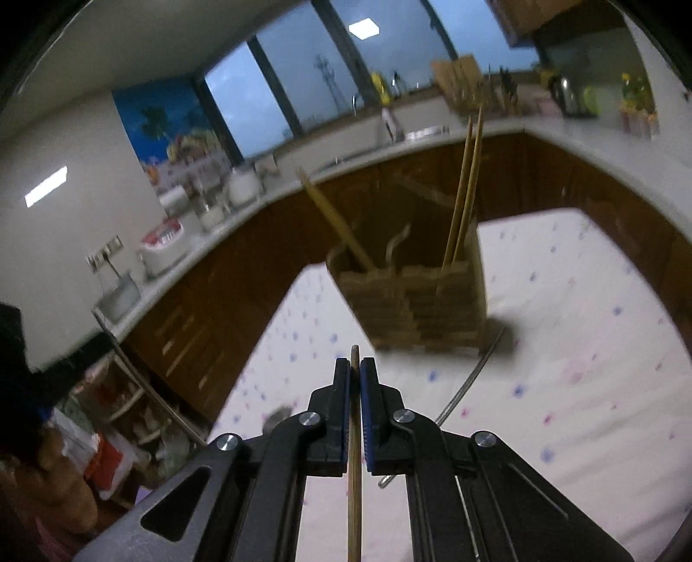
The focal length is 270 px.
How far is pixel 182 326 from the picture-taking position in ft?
3.22

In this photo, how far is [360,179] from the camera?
4.084ft

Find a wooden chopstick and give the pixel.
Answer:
(355, 484)

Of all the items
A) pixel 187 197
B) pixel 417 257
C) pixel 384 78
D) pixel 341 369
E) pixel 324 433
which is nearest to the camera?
pixel 324 433

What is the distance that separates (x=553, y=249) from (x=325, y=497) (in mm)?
465

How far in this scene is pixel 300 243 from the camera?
162.9 cm

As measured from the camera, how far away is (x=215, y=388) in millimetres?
1087

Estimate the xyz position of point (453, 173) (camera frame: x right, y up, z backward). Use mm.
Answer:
(474, 569, -1087)

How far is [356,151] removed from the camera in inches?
65.07

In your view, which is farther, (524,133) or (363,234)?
(524,133)

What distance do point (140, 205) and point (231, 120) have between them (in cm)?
122.6

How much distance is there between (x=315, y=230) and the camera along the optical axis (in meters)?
1.53

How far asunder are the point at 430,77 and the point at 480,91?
430 mm

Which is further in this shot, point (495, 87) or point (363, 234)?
point (495, 87)

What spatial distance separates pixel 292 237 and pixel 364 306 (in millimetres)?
1421

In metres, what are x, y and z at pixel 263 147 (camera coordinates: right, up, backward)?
(-0.767, 1.296, -1.981)

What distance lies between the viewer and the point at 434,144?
1.02m

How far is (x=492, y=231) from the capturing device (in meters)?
0.44
